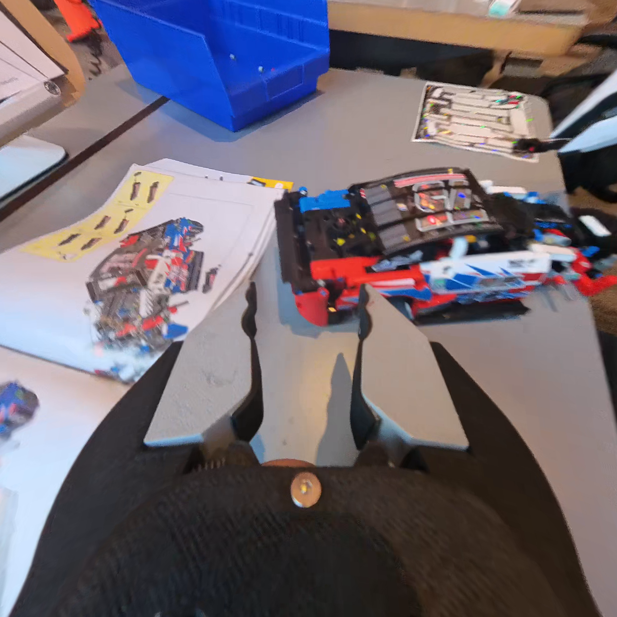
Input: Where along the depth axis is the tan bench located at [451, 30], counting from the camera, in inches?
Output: about 15.9 in
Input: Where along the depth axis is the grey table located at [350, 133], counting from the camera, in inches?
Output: about 14.6 in
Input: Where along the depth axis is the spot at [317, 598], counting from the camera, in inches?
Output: about 1.5 in
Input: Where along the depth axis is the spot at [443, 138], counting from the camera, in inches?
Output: about 14.2 in
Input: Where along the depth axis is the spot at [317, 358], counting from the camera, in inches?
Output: about 8.0 in
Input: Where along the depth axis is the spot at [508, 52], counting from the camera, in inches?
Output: about 18.0 in
